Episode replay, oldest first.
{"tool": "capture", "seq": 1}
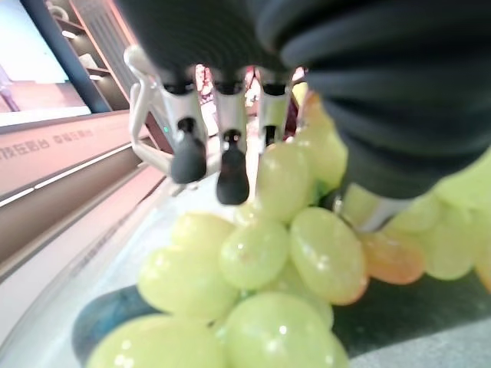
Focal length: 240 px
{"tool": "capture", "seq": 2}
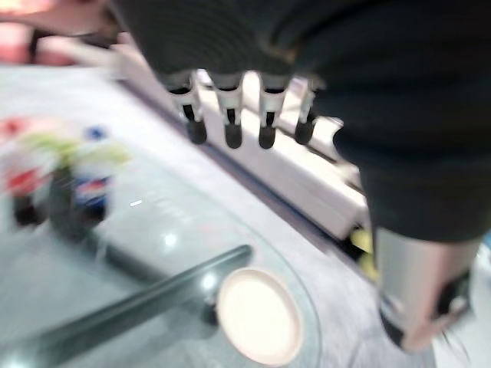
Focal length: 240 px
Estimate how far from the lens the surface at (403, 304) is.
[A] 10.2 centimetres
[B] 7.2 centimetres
A
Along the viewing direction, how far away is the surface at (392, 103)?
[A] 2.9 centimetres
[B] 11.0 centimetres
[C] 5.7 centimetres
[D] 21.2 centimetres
C
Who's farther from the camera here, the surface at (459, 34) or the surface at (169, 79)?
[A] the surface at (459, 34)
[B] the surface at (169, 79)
B
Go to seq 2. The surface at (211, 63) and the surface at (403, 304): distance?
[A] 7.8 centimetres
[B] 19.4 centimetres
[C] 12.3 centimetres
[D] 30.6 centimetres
C
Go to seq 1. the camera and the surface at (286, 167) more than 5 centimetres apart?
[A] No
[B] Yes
B
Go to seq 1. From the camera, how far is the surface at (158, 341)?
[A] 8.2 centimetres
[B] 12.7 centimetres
A
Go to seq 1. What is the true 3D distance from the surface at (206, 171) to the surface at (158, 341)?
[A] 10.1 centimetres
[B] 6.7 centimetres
B
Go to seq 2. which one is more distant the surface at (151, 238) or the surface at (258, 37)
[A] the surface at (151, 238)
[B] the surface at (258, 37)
A
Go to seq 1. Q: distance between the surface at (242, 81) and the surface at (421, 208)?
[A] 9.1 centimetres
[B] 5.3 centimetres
A
